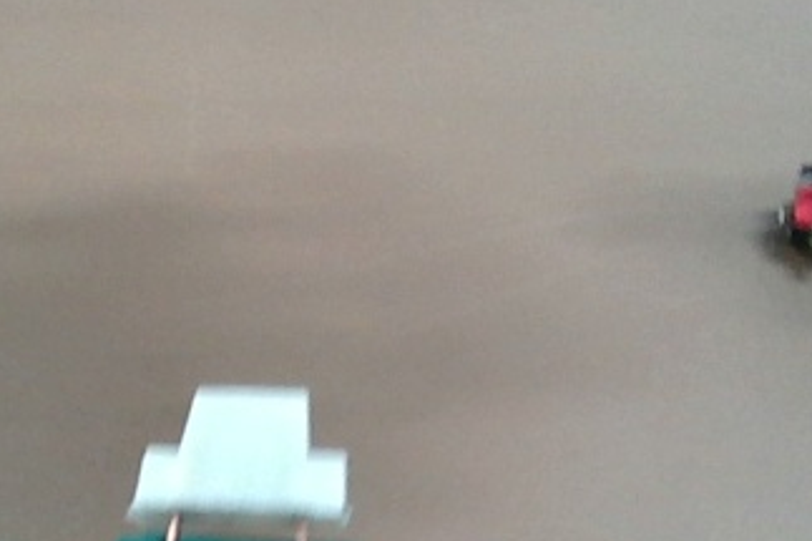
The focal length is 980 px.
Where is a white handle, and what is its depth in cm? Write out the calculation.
Position in the image: (247, 466)
Edges: (144, 455), (345, 455)
Apparent size = 345 - 144 = 201 px
Physical size: about 3.8 cm
Distance from the camera = focal length * physical size / apparent size = 980 * 3.8 / 201 = 18.5 cm
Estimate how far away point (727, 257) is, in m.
0.294
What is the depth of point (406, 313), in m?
0.281
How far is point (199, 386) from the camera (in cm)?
26.3
